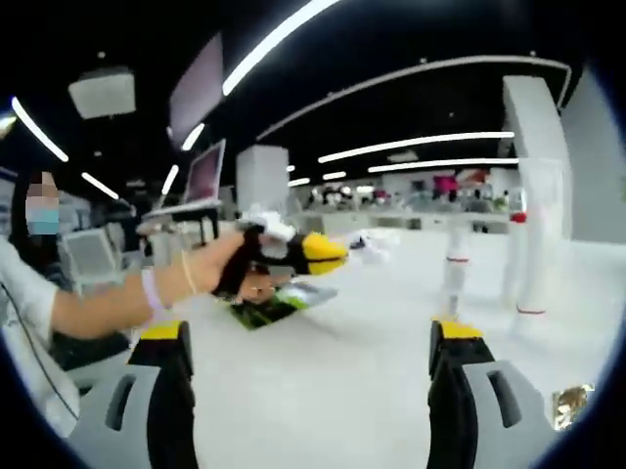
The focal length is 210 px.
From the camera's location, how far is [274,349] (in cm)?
19.4

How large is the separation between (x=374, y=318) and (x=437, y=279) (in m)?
0.191

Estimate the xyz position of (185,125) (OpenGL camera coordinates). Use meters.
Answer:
(-0.596, 0.514, -0.757)

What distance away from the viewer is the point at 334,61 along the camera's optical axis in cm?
203.6

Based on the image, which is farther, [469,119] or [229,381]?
[469,119]

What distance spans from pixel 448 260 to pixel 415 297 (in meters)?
0.114

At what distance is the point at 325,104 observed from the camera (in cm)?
306.0

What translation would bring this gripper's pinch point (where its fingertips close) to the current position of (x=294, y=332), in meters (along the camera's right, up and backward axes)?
(-0.030, -0.063, -0.099)

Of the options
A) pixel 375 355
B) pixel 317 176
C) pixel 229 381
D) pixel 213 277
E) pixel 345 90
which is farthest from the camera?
pixel 317 176

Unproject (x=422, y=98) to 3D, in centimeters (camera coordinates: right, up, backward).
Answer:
(180.4, 220.2, -248.7)

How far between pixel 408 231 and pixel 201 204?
969mm

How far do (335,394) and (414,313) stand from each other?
0.167m

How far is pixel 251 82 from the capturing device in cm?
248.1

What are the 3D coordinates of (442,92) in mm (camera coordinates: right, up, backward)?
(2028, 2179, -2156)

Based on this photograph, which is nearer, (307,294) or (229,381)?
(229,381)

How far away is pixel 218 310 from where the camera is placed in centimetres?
28.1

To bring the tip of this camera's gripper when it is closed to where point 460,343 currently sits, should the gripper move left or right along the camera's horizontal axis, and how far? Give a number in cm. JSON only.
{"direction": "right", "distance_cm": 5.6}

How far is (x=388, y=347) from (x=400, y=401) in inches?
2.93

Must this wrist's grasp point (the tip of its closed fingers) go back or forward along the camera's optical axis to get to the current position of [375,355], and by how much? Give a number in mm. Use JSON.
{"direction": "forward", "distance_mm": 46}

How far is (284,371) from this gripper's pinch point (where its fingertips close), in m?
0.087

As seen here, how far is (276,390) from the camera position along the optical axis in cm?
13.5

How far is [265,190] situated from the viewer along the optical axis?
4.376 m

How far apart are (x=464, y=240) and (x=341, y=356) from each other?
17.8cm

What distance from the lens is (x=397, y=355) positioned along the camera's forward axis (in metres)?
0.167

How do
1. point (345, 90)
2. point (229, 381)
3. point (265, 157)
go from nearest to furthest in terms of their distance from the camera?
point (229, 381) < point (345, 90) < point (265, 157)

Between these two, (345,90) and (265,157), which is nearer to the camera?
(345,90)

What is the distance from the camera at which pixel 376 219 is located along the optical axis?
9.219ft
